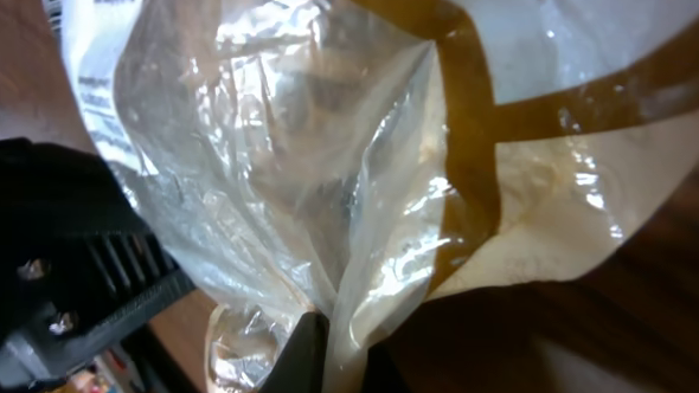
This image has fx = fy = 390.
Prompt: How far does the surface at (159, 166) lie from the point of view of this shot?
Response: I'd say 12.9 centimeters.

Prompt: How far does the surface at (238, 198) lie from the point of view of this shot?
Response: I'd say 12.0 centimeters.

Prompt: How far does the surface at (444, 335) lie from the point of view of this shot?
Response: I'd say 11.2 centimeters.

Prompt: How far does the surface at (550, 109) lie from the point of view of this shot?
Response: I'd say 8.0 centimeters.

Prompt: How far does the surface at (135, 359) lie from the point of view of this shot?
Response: I'd say 38.7 centimeters.

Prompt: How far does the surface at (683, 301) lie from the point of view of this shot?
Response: I'd say 6.2 centimeters.

